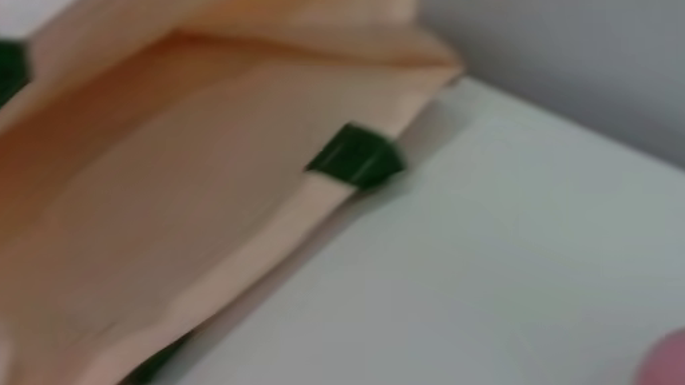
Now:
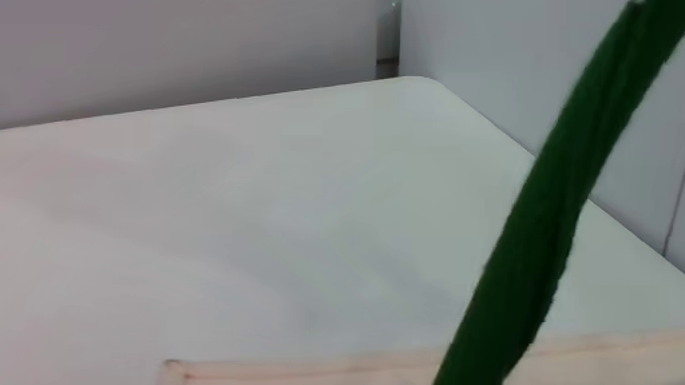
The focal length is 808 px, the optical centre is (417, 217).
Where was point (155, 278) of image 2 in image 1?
out of view
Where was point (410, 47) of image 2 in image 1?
out of view
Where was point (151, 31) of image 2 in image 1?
out of view
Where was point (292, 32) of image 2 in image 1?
out of view
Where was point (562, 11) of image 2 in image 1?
out of view
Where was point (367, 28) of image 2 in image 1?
out of view
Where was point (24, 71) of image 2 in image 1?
out of view
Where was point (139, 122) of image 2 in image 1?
out of view
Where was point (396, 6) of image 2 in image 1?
out of view
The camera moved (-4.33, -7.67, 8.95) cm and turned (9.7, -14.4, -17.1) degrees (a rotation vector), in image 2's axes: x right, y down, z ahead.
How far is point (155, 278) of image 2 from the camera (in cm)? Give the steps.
Same point in image 1: out of view, so can't triangulate
Depth by eye ≈ 50.3 cm
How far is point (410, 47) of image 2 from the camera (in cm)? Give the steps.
Same point in image 1: out of view, so can't triangulate
Depth by eye ≈ 85.0 cm
